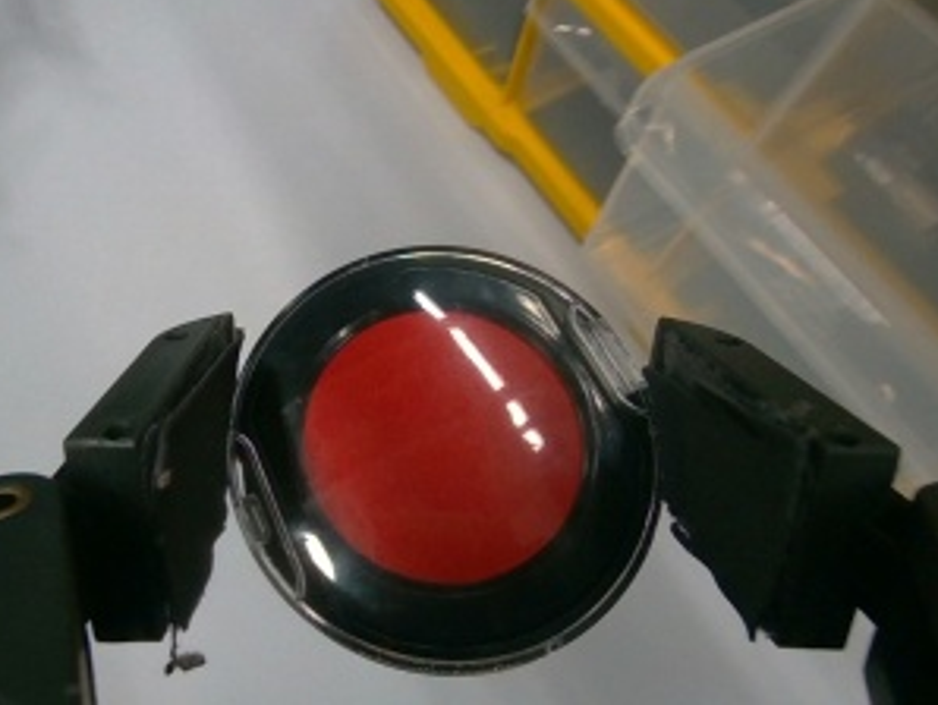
For a two-finger grasp, how wide is the round red-centred disc? Answer in a sentence.
Measured across, the round red-centred disc comes to 3.2 cm.

